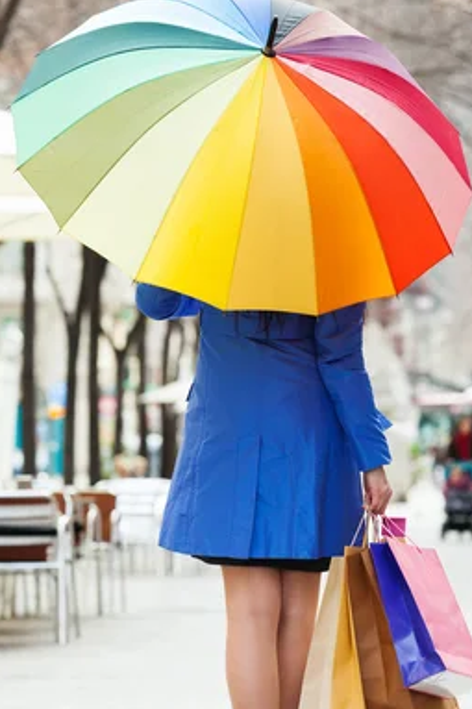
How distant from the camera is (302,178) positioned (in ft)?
21.9

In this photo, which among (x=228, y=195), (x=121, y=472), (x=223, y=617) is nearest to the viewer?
(x=228, y=195)

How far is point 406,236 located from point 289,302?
1.62 ft

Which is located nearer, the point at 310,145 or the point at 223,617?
the point at 310,145

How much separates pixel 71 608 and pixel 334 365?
10.5 m

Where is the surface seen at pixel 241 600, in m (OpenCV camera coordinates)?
(0.02, 0.67, 6.84)

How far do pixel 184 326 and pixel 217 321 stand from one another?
172ft

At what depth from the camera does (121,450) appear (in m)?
58.8

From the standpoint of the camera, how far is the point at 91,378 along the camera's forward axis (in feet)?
130

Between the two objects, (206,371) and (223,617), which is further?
(223,617)

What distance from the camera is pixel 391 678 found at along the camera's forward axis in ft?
21.7

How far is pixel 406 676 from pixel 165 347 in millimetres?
46727

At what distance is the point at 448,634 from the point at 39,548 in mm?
9013

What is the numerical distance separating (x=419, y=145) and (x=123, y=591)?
1228 centimetres

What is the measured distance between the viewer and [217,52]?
6.82m

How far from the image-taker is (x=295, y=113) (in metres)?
6.72

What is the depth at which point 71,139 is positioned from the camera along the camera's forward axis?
6922 millimetres

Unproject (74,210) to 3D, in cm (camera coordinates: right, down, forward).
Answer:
(-44, -40, 692)

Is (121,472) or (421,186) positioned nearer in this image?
(421,186)

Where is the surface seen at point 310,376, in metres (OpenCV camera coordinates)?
(0.20, 0.06, 6.86)

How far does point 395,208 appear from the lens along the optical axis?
691cm

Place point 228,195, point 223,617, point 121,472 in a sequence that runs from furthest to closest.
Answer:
point 121,472
point 223,617
point 228,195

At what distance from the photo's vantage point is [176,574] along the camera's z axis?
25.2 meters
